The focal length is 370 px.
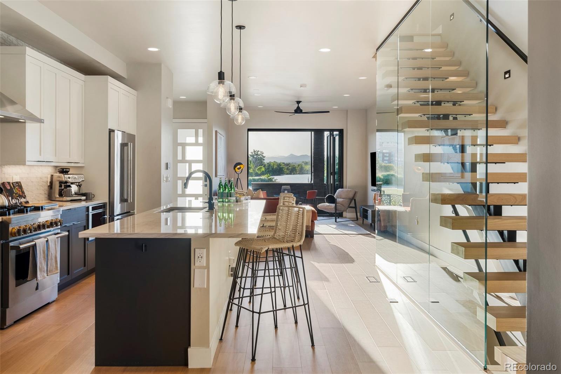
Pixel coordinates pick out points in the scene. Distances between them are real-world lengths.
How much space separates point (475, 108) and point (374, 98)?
20.3 feet

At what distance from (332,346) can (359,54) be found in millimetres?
4058

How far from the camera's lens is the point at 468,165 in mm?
2668

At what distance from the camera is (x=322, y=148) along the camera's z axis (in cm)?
1095

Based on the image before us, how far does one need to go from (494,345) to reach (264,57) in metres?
4.49

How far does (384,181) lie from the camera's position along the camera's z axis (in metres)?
4.54

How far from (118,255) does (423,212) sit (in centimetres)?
258

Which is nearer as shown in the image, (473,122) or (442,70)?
(473,122)

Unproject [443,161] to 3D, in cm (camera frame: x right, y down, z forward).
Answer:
(134, -21, 306)

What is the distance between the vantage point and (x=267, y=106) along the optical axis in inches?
382

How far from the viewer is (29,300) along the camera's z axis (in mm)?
3287

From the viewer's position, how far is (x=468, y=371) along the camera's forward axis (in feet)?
7.84

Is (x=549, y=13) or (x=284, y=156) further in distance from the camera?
(x=284, y=156)

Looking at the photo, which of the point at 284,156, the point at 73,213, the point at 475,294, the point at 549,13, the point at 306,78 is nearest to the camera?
the point at 549,13

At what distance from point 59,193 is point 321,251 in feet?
12.5

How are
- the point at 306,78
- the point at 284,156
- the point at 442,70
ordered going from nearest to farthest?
1. the point at 442,70
2. the point at 306,78
3. the point at 284,156

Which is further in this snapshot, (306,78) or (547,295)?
(306,78)

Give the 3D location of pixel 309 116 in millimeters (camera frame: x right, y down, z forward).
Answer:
(811, -1982, 10445)

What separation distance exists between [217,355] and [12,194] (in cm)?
279

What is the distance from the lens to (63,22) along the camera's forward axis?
4113 mm

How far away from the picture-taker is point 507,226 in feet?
8.90

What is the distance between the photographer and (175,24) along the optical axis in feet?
13.8

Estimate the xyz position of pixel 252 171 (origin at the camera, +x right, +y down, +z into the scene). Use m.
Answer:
(-0.83, -0.47, 11.03)
